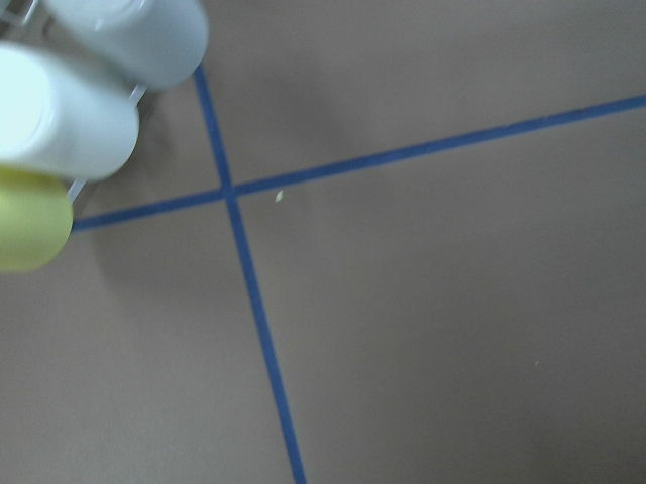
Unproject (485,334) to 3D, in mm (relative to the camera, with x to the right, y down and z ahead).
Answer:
(136, 75, 396)

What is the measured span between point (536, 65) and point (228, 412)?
0.385 meters

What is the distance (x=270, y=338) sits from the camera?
0.391 m

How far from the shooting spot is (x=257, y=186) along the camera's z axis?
1.260 ft

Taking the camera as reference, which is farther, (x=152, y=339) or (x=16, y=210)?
(x=152, y=339)

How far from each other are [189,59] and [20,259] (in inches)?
6.24

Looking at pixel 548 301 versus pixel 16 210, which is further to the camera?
pixel 548 301

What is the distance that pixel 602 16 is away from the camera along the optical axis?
384 millimetres

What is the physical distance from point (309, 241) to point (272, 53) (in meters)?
0.154

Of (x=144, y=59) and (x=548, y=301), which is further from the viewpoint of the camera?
(x=548, y=301)

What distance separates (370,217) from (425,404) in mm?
166

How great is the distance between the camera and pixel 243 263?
0.387m

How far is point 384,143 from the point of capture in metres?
0.385

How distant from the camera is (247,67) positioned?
0.379 m

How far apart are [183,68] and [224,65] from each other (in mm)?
83

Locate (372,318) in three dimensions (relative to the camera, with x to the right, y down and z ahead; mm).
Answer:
(41, 61, 393)

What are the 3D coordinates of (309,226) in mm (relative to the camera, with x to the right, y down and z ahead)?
(-12, -15, 387)

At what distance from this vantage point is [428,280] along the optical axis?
0.392 metres

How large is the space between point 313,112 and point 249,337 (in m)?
0.193

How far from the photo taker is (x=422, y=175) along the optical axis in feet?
1.271

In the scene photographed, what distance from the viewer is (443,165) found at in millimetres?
387
